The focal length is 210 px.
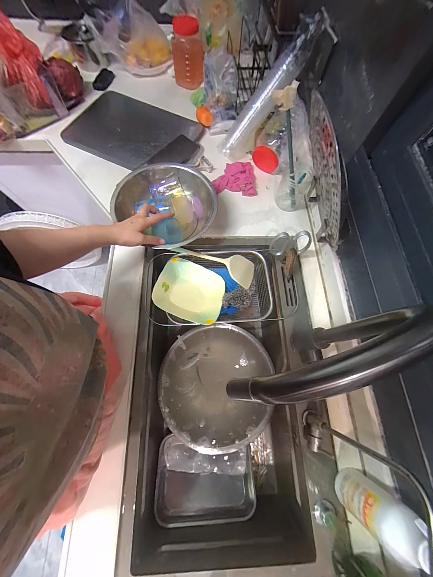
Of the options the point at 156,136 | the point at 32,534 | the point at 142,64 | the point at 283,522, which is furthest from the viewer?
the point at 142,64

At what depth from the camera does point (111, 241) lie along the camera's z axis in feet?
1.531

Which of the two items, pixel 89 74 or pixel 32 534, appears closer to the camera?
pixel 32 534

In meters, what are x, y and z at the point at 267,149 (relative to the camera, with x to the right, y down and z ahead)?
(0.165, -0.448, 0.681)

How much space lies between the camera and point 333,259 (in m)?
0.572

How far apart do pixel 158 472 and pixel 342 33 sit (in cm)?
129.6

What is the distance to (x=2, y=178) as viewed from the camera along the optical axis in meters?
0.976

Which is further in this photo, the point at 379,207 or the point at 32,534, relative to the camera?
the point at 379,207

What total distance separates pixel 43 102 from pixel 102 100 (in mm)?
200

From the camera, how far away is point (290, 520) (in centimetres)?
51.5

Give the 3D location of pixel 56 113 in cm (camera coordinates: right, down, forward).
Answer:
(-58.5, -64.1, 77.5)

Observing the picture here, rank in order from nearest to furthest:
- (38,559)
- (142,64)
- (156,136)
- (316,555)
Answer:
(316,555), (156,136), (142,64), (38,559)

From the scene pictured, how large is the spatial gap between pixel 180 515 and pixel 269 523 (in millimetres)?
216

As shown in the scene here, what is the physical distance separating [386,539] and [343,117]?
98.1 centimetres

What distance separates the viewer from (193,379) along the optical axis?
2.086 ft

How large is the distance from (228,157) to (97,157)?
452mm

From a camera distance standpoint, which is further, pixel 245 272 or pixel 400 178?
pixel 245 272

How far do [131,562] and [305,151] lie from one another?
1149 mm

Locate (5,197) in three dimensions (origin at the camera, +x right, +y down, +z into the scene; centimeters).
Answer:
(-104.1, -44.8, 104.5)

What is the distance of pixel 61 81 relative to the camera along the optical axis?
772mm

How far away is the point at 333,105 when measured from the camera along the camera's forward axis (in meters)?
0.752

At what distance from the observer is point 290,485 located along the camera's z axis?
61.5 centimetres

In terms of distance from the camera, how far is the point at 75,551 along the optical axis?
1.405 ft
